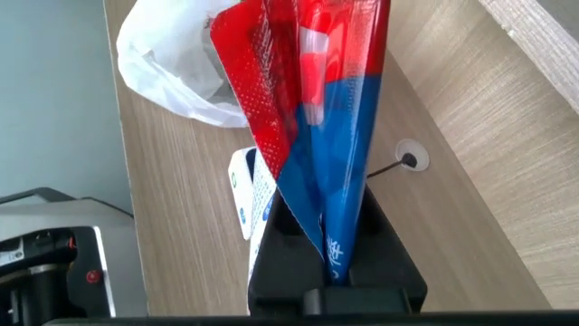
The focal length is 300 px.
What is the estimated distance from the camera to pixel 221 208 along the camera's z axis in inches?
13.98

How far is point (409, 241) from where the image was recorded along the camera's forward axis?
1.310 feet

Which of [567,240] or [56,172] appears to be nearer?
[567,240]

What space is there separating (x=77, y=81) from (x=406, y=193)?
51.84 inches

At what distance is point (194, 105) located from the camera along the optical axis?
36.1 centimetres

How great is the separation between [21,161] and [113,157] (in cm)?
27.5

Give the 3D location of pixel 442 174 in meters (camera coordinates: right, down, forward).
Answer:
(0.244, 0.019, 0.465)

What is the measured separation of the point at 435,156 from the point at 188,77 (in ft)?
1.312

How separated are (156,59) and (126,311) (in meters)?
0.643

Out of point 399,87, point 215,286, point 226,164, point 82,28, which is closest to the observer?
point 215,286

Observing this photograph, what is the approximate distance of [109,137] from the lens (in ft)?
3.649

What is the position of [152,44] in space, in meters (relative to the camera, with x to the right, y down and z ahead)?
(-0.174, -0.151, 0.377)

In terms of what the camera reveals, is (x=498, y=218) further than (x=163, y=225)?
Yes

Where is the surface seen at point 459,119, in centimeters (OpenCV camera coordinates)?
(26.1, -6.5, 44.8)

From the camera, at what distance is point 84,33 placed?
129.5 cm

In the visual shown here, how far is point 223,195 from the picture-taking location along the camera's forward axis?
1.191 feet

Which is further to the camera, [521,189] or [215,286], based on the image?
[521,189]

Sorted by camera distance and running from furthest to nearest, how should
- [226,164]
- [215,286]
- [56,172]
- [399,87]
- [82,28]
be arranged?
[82,28] → [56,172] → [399,87] → [226,164] → [215,286]

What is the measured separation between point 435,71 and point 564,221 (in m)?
0.264

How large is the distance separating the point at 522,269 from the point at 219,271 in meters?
0.403

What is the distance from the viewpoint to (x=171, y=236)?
32.7 centimetres

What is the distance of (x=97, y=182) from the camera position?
102.2 centimetres

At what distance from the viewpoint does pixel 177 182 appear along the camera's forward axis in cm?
35.6
